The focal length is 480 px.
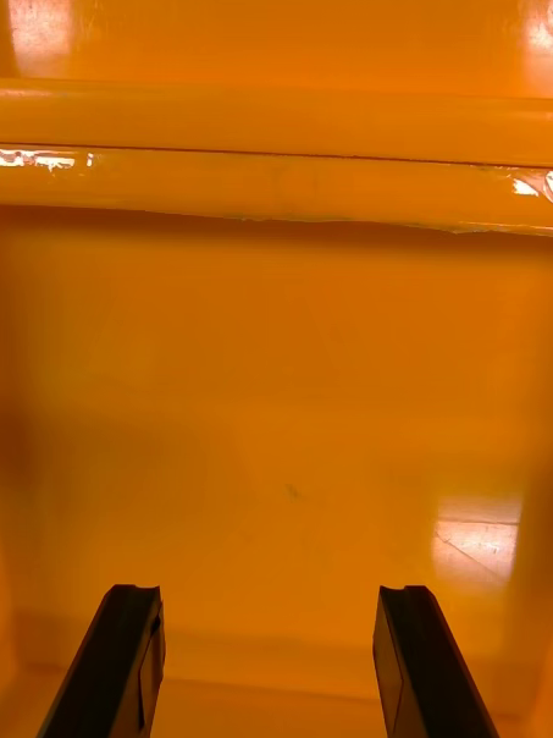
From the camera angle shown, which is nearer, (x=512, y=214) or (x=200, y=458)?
(x=512, y=214)

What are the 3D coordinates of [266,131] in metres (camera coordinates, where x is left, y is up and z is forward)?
(0.003, 0.061, 0.122)

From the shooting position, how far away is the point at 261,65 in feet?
0.564

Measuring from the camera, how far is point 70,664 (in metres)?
0.288

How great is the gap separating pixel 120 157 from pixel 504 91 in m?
0.137

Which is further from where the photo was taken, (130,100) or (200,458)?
(200,458)

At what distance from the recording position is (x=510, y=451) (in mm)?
218

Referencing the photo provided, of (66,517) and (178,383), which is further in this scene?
(66,517)

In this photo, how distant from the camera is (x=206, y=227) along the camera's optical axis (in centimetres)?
19.3

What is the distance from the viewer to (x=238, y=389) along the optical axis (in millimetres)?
217

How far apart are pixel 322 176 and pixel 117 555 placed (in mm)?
220

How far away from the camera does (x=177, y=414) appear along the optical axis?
0.223 meters

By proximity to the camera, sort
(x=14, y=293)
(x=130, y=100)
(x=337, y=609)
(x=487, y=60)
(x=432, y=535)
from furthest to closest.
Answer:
(x=337, y=609) → (x=432, y=535) → (x=14, y=293) → (x=487, y=60) → (x=130, y=100)

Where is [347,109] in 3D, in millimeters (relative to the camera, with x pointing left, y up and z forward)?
(-18, 65, 119)

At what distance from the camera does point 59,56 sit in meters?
0.175

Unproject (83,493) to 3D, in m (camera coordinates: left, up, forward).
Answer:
(0.098, -0.063, 0.243)

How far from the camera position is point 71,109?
12.3 cm

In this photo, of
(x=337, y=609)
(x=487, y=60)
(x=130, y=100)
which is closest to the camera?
(x=130, y=100)

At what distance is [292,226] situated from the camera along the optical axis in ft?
0.625

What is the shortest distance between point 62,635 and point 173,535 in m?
0.106

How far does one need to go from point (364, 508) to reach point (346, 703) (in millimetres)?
133

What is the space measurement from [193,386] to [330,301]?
0.072 meters

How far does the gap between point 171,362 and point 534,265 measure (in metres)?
0.155
